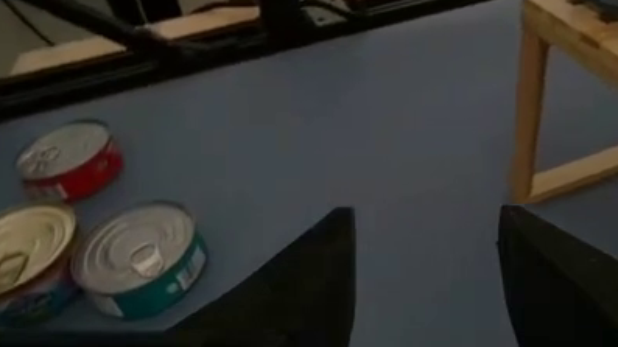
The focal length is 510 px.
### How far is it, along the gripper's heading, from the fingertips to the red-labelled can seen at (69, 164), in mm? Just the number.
308

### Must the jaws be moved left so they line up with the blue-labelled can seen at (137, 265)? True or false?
True

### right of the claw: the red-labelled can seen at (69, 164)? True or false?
False

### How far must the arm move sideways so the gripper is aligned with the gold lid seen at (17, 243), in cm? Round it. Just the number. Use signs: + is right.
-27

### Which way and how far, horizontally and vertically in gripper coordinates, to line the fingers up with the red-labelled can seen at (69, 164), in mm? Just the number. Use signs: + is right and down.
-283, 120

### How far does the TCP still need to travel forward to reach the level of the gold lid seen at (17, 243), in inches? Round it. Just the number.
8

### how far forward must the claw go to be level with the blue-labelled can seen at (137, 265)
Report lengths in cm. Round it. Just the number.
20

